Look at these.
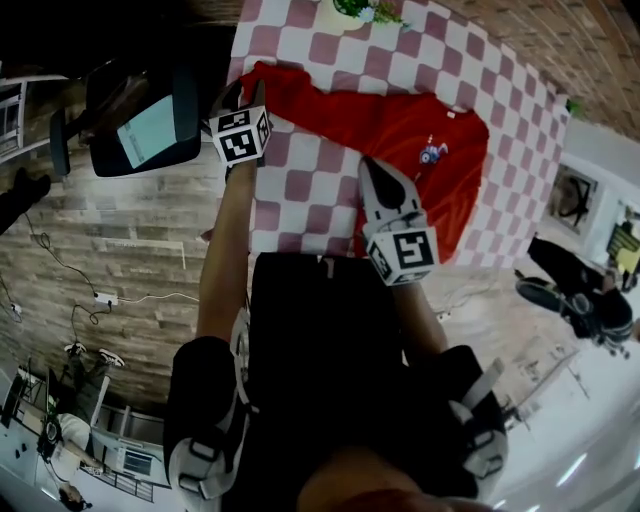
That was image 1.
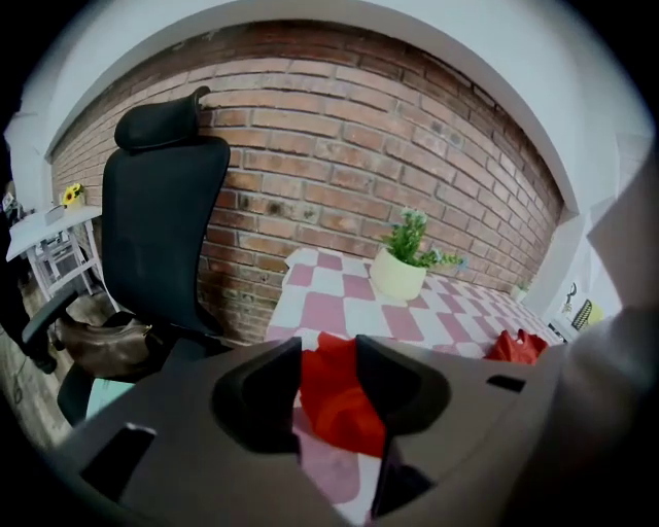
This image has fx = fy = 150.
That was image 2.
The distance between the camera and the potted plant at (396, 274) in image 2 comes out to 11.5 inches.
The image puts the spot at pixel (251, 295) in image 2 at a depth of 20.9 inches.
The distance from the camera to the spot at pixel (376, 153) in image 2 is 13.7 inches.
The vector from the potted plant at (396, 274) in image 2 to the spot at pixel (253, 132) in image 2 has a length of 19.6 inches.
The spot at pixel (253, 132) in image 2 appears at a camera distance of 12.4 inches.
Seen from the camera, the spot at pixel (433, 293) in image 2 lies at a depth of 14.5 inches.
